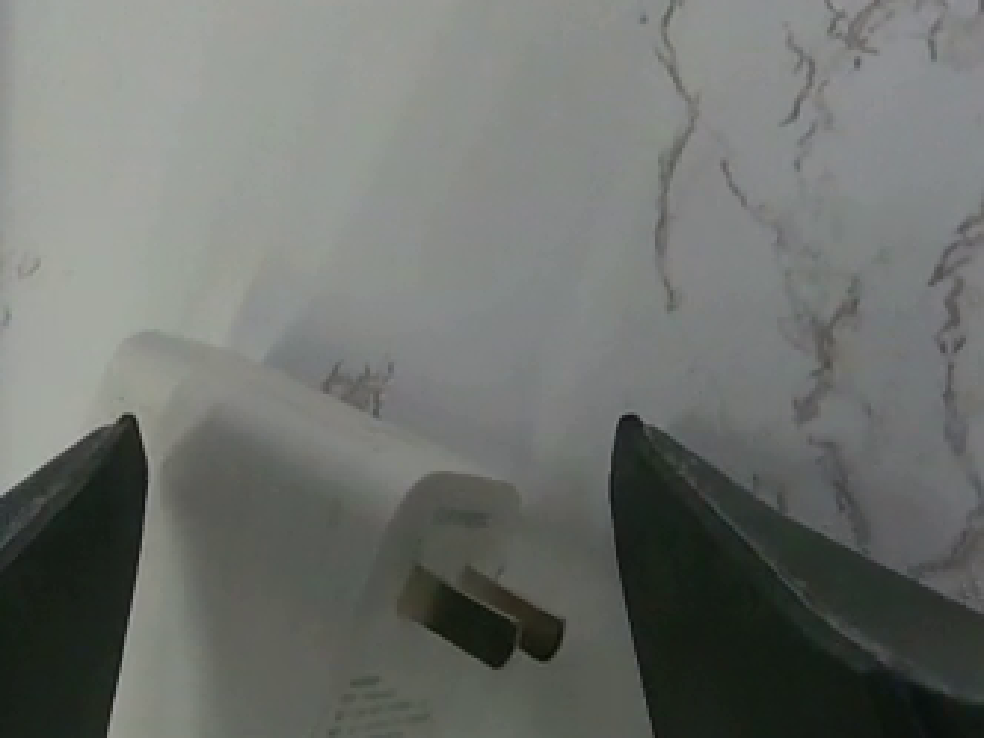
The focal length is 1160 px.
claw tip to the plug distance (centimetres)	2
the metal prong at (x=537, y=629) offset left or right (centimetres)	right by 2
